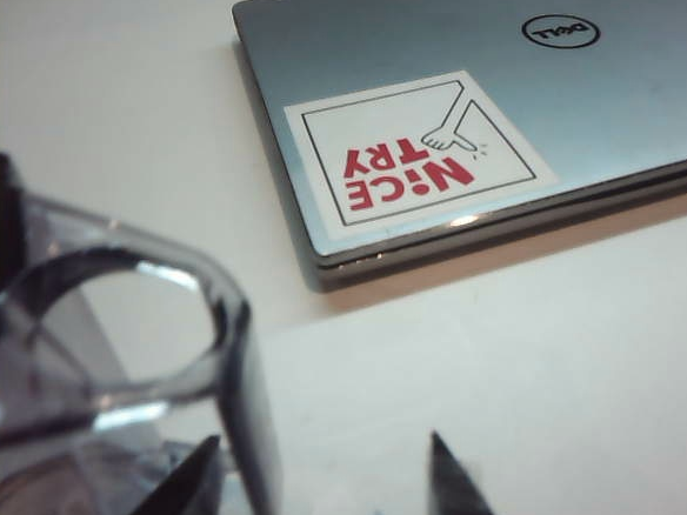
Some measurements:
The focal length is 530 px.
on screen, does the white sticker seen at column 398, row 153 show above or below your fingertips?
above

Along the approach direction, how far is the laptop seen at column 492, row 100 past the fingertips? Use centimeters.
17.7 cm

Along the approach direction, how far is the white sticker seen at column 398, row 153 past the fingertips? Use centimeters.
14.2 cm

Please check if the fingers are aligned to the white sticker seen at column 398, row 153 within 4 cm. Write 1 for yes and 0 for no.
1

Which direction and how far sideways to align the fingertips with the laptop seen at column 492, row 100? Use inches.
right by 2.4 in

